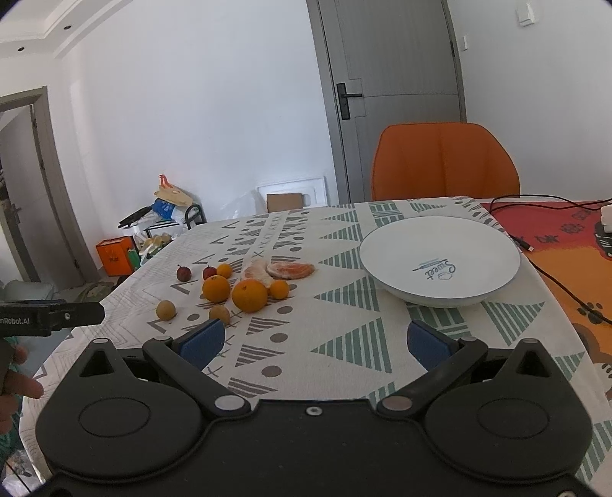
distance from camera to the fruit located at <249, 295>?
0.322 meters
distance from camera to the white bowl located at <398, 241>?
0.388 meters
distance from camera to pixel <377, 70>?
1.419 meters
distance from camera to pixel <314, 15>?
1.282 meters
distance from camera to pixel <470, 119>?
1.408 meters
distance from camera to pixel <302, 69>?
1.473 meters
